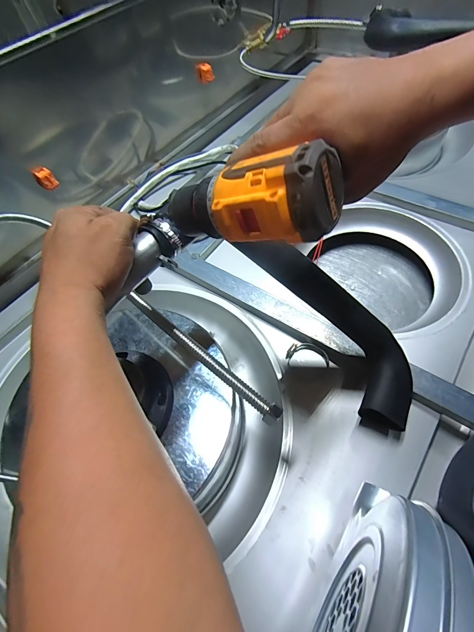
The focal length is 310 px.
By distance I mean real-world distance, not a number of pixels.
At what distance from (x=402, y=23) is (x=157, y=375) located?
67.1cm

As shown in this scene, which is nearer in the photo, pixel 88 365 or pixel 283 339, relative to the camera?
pixel 88 365

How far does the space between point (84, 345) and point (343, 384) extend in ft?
1.224

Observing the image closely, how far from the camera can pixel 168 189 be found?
72.1 centimetres

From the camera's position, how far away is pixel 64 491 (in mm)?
142

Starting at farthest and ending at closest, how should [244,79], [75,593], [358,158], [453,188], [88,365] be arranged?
[244,79]
[453,188]
[358,158]
[88,365]
[75,593]

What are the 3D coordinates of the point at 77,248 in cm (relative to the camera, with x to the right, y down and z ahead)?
(-11.7, -5.0, 23.0)

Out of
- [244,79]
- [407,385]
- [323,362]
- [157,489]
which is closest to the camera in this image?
[157,489]

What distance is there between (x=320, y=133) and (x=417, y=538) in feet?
0.844

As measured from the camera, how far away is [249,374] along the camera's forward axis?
522 mm

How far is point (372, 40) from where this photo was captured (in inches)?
20.99

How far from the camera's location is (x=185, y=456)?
39.1 cm

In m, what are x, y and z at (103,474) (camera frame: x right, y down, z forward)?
(-0.063, 0.075, 0.147)

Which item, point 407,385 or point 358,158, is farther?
point 407,385

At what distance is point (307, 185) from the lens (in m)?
0.180

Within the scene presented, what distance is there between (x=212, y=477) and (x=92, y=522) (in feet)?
0.907

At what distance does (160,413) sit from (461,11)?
1391 millimetres

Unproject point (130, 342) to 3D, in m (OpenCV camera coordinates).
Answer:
(-0.165, 0.041, 0.483)

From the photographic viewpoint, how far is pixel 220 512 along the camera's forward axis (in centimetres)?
40.0

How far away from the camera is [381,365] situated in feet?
1.298

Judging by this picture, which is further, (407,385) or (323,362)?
(323,362)

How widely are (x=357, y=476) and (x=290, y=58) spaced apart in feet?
4.035

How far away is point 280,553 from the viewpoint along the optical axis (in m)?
0.358
